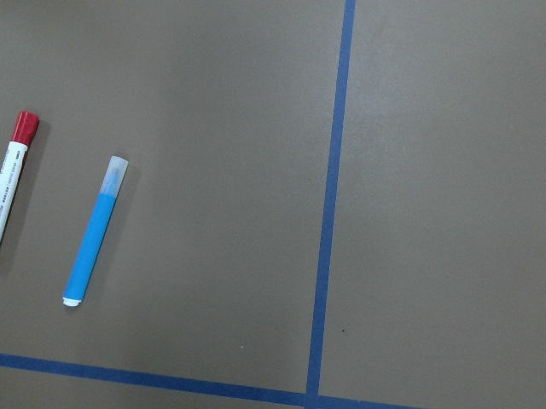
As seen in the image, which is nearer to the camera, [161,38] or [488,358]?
[488,358]

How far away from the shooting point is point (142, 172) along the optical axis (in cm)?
36.2

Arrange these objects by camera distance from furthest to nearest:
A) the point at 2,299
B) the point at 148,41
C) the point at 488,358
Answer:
the point at 148,41
the point at 2,299
the point at 488,358

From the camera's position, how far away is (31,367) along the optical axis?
1.076ft

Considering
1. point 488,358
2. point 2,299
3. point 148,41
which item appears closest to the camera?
point 488,358

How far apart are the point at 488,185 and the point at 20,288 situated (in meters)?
0.422

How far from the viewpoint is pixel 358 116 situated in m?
0.368

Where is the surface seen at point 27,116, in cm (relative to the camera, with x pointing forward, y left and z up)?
(36.5, 22.8, 8.1)

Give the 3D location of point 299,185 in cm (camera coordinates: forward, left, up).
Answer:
(35.6, -2.3, 1.6)

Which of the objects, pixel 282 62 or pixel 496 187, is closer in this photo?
pixel 496 187

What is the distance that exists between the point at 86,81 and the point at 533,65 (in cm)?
43.2

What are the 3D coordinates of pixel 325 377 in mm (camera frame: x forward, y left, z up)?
(320, -42, -142)

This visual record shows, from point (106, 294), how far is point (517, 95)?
41.6cm

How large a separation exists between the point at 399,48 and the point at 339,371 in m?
0.302

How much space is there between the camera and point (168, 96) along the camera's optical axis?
0.378 meters

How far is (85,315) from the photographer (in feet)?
1.102

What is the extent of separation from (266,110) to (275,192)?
80mm

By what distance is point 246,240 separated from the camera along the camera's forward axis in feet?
1.135

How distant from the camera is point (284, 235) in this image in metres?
0.346

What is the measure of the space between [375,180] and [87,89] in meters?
0.289

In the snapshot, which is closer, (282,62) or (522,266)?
(522,266)

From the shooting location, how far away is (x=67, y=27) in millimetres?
398

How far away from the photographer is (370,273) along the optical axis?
33.7cm
